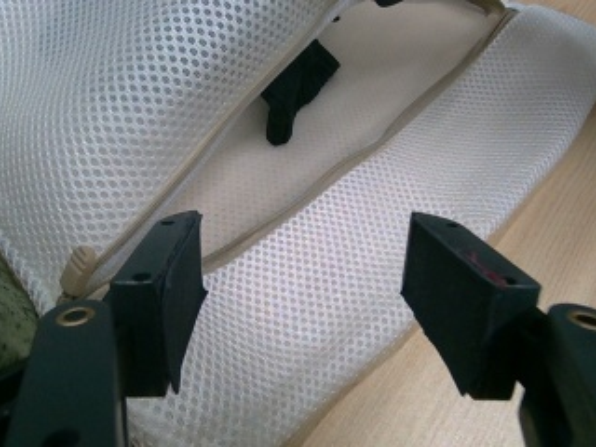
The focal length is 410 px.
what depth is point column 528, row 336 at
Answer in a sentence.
Point column 528, row 336 sits about 73mm away.

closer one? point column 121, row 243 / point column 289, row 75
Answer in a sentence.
That would be point column 121, row 243.

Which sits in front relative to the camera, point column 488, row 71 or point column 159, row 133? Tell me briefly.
Point column 159, row 133.

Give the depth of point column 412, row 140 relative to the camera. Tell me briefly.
248mm or so.

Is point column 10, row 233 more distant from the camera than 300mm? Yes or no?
No.

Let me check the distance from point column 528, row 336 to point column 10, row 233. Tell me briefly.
Just about 177mm.

